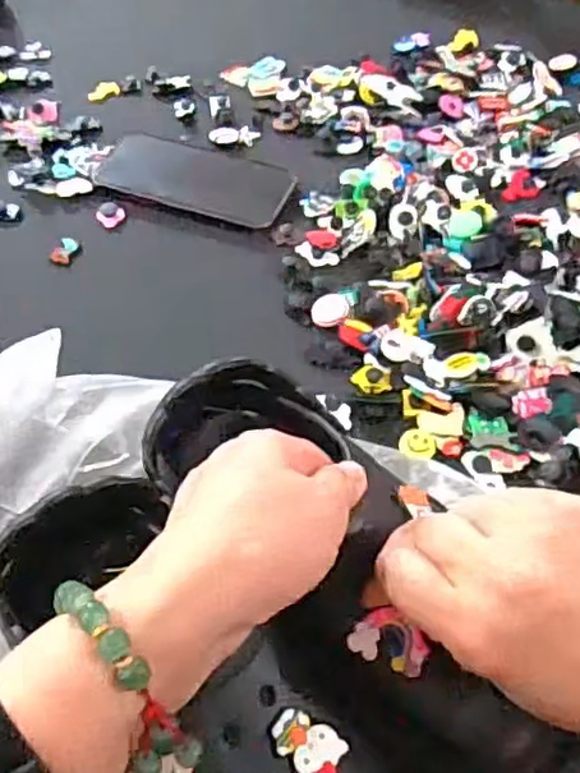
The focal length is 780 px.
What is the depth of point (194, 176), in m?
0.647
